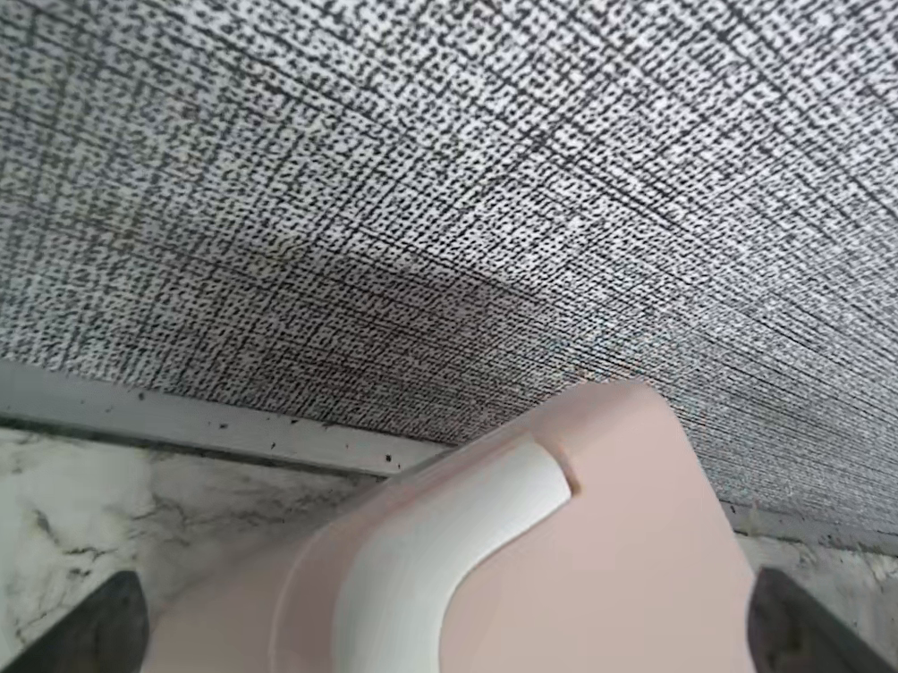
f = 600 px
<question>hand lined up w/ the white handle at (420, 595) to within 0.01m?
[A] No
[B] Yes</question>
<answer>A</answer>
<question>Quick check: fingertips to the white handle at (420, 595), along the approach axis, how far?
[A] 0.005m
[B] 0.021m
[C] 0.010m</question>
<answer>B</answer>
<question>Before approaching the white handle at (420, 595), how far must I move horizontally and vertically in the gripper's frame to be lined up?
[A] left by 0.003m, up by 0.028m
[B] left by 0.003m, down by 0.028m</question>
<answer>B</answer>
